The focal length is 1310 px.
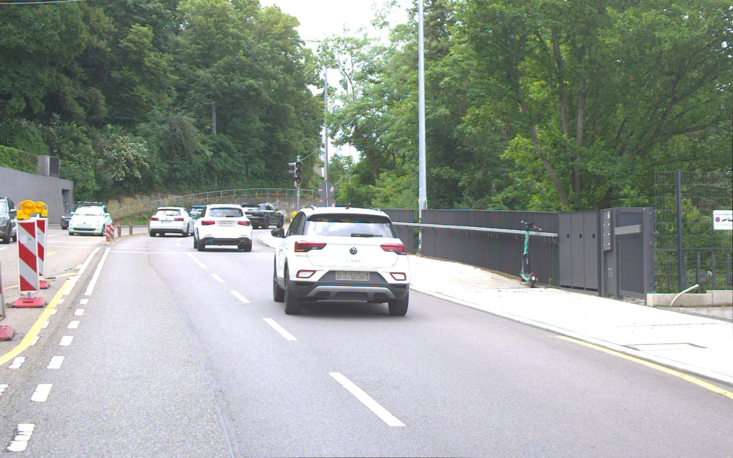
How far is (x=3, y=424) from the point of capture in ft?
29.9

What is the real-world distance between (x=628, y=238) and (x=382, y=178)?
46.9 metres

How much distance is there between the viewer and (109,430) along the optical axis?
888 cm

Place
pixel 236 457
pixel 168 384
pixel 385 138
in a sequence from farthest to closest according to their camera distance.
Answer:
pixel 385 138 → pixel 168 384 → pixel 236 457

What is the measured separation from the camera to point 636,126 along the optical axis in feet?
84.5

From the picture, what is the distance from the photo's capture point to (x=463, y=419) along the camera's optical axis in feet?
31.9

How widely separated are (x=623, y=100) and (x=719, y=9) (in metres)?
3.12

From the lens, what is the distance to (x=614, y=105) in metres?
25.7

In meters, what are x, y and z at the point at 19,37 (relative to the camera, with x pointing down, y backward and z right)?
(-11.16, -78.42, -20.65)

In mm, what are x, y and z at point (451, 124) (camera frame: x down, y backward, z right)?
(-3430, -45433, 3035)

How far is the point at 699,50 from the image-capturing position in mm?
23865

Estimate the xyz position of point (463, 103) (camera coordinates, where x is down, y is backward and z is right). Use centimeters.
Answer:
(-407, -4424, 337)

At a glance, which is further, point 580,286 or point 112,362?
point 580,286

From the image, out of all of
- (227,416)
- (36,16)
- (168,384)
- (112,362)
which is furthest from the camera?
(36,16)

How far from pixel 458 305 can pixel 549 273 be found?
16.7 feet

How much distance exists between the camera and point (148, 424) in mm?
9097

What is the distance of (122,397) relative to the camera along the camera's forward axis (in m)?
10.4

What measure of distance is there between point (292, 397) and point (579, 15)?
1656 cm

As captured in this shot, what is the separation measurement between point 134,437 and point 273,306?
1130 centimetres

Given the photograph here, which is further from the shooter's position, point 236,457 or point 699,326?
point 699,326

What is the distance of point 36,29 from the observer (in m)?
78.8

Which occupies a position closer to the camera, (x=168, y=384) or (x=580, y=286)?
(x=168, y=384)

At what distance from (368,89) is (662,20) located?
132 feet
